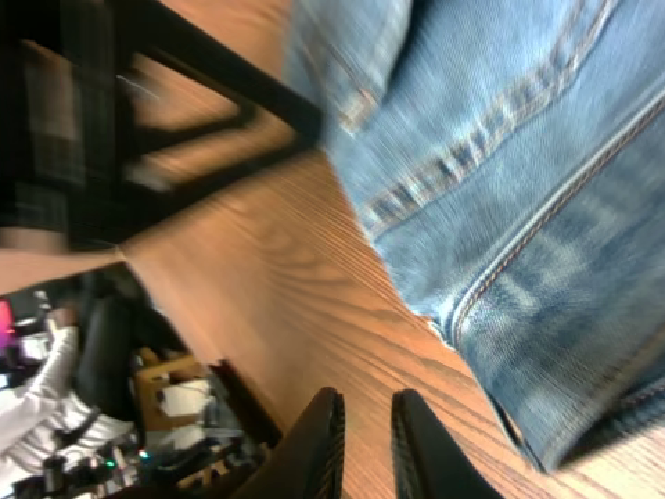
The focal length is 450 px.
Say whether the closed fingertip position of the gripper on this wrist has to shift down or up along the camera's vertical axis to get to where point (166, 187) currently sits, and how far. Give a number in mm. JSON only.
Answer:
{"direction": "up", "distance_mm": 52}

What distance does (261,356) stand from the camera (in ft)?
1.423

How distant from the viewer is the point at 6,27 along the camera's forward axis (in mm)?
111

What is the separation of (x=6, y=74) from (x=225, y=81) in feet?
0.170

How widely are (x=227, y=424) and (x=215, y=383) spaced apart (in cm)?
5.3

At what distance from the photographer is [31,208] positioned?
122 millimetres

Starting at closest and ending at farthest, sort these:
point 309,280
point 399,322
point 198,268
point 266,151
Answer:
point 266,151 < point 399,322 < point 309,280 < point 198,268

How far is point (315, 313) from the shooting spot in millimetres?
339

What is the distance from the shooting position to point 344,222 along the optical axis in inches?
11.32

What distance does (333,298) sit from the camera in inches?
12.42

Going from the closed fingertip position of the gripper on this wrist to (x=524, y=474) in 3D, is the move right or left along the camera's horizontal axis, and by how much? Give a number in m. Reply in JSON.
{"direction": "right", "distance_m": 0.087}

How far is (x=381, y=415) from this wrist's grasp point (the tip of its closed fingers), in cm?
21.8

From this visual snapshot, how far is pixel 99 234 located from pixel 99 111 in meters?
0.032

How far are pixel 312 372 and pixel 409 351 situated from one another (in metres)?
0.122

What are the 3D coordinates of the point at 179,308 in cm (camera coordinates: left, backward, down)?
(20.3, -61.6, 7.9)

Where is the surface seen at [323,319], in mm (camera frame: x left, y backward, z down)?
(6, -331, 51)

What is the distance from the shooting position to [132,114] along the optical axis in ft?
0.397

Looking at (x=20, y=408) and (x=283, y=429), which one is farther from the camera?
(x=20, y=408)

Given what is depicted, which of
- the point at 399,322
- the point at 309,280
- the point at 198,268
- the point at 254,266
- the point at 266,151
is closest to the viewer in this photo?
the point at 266,151

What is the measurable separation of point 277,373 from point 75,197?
315 mm

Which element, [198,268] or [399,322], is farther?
[198,268]

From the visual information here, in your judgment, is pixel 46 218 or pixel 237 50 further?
pixel 237 50

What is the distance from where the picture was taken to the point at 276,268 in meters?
0.373

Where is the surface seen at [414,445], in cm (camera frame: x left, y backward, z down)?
(-1.2, -6.7, 3.0)

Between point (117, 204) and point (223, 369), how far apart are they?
431mm

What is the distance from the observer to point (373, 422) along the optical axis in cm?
30.7

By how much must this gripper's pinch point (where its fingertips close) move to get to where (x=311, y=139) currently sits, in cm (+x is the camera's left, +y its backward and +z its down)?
(1.4, -6.4, -7.3)
